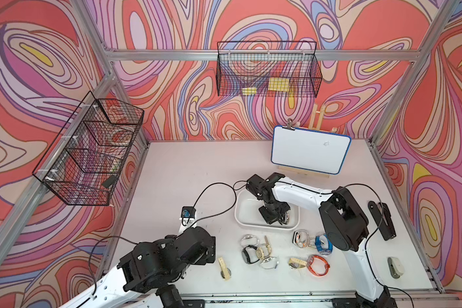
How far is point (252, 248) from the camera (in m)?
0.866
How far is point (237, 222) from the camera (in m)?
0.885
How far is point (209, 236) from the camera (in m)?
0.553
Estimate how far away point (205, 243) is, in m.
0.511
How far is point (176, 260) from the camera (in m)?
0.495
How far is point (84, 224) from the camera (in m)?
0.829
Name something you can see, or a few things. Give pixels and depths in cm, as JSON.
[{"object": "small whiteboard blue frame", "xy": [286, 144], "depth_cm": 101.0}]
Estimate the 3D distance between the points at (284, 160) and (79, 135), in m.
0.766
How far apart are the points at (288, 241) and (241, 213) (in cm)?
21.6
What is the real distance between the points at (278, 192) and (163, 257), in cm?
34.9
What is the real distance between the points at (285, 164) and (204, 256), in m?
0.650
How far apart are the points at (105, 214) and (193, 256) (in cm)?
58.9
